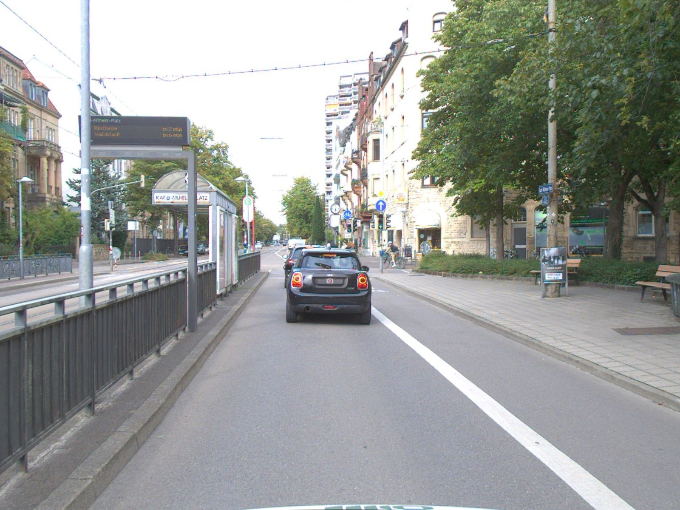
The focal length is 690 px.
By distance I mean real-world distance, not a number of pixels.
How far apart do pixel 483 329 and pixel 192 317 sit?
221 inches

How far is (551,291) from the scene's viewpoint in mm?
17916

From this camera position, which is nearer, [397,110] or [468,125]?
[468,125]

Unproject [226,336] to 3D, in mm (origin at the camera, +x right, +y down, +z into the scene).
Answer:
(-1846, 1260, 11147)

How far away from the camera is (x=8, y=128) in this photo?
2062 inches

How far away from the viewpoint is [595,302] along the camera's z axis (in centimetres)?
1590

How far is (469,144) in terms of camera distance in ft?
87.7

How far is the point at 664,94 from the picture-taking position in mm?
12678

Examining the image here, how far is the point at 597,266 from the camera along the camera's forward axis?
2184 cm

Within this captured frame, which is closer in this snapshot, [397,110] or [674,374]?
[674,374]

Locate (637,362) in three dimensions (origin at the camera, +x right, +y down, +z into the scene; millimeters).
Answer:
(3691, 1278, 8517)

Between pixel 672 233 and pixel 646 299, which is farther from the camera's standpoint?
pixel 672 233

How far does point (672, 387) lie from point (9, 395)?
6433 millimetres

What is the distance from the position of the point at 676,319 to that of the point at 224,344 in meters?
8.17

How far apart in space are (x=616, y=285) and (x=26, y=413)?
726 inches

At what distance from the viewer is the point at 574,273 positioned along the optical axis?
2131 cm

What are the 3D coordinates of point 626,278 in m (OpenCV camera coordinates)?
(8.28, 0.65, 19.77)

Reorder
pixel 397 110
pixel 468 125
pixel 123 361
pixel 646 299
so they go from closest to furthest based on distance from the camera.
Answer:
pixel 123 361
pixel 646 299
pixel 468 125
pixel 397 110

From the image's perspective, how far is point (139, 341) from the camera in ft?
23.6

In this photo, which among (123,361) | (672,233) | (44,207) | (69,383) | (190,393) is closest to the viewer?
(69,383)

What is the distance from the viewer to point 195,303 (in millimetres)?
10632

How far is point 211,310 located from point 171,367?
6.38 meters

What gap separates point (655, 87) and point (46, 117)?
65.0m
